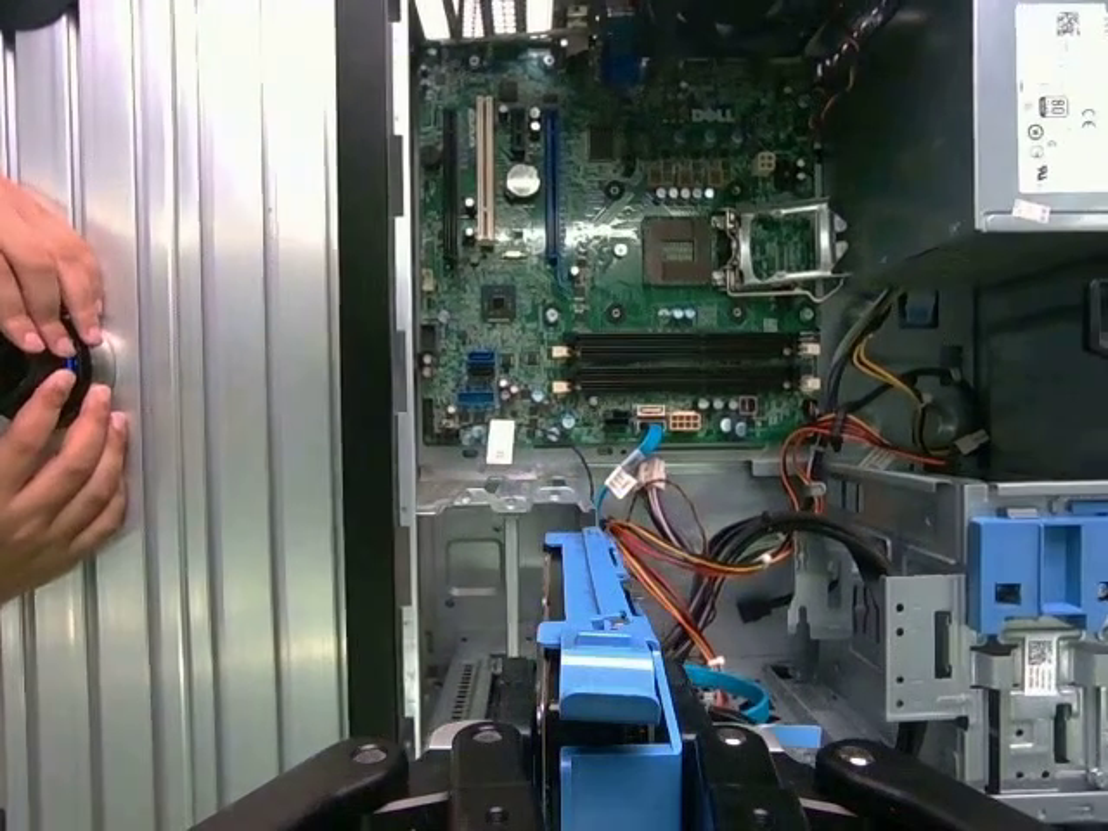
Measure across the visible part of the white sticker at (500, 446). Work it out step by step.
Real size: about 2.4 cm
Endpoints: (499, 464), (502, 420)
Apparent size = sqrt((502 - 499)^2 + (464 - 420)^2) = 44 px
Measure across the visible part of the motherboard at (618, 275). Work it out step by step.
Real size: about 22.5 cm
Endpoints: (618, 64), (618, 440)
Apparent size = 440 - 64 = 376 px
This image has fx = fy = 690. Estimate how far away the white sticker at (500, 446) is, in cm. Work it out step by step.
Depth = focal length * real size / apparent size = 690 * 2.4 / 44 = 37.6 cm
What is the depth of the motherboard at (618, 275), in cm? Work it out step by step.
Depth = focal length * real size / apparent size = 690 * 22.5 / 376 = 41.3 cm
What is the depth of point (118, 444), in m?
0.42
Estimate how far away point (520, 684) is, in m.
0.13
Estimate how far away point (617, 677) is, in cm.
12.1
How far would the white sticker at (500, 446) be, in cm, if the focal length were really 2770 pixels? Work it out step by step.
Depth = focal length * real size / apparent size = 2770 * 2.4 / 44 = 151.1 cm
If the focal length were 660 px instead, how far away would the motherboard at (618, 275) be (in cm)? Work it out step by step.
Depth = focal length * real size / apparent size = 660 * 22.5 / 376 = 39.5 cm
